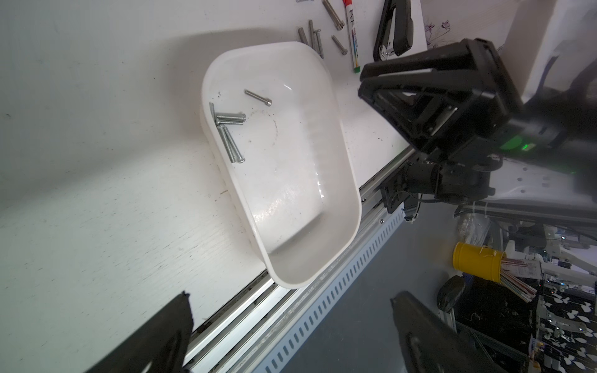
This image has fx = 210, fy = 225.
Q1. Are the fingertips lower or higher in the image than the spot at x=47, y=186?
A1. lower

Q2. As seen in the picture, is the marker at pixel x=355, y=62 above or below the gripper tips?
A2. above

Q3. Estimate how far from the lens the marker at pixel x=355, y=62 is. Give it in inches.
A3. 14.7

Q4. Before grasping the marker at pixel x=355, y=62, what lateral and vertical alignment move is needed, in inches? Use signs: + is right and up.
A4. 4.2, 4.0

